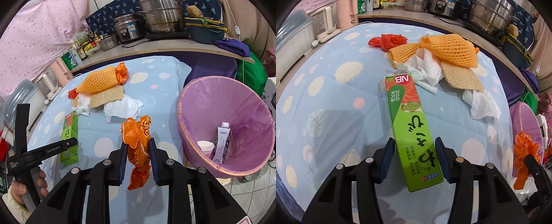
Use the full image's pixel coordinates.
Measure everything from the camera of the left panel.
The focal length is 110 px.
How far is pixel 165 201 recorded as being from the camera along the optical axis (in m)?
0.12

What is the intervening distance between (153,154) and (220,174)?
123mm

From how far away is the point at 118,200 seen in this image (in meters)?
0.13

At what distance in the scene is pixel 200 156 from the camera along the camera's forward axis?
12.2 centimetres

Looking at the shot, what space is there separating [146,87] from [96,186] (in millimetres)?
276

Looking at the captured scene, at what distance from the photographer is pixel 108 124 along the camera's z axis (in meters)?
0.24

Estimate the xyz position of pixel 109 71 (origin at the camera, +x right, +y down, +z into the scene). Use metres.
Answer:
(-0.085, -0.127, 0.284)

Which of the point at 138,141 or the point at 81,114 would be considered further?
the point at 81,114

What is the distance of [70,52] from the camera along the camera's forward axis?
2.453ft

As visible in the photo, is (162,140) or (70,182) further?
(162,140)

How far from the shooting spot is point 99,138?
222 mm

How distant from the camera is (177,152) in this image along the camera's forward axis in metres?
0.17

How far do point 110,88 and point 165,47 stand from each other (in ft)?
1.15

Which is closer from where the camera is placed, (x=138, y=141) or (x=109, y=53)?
(x=138, y=141)

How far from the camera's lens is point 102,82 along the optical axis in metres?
0.27

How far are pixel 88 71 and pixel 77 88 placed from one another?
21.01 inches

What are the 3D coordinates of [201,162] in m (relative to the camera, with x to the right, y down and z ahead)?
(0.094, 0.069, 0.128)
